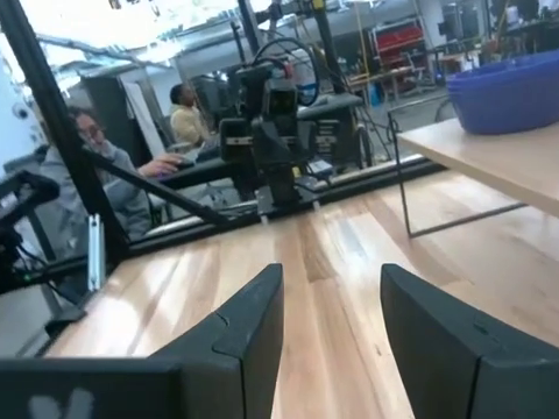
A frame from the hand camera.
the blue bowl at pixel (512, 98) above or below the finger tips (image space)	above
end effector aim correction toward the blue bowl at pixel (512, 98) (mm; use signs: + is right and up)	(+182, +32)
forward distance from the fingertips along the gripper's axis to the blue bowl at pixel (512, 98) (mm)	254
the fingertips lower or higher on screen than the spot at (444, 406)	higher
